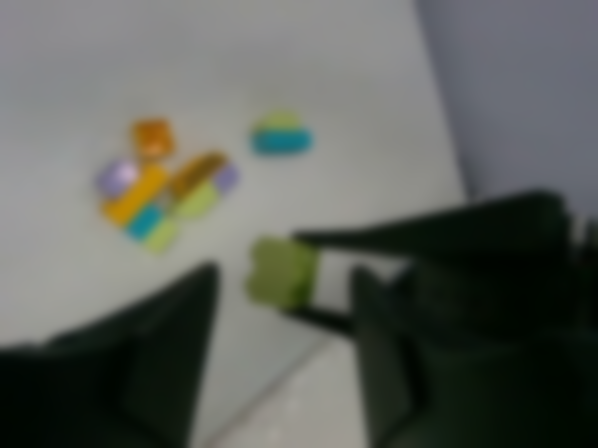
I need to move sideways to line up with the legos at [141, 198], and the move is 13.2 cm left.
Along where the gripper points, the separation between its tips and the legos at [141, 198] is 14.4 cm.
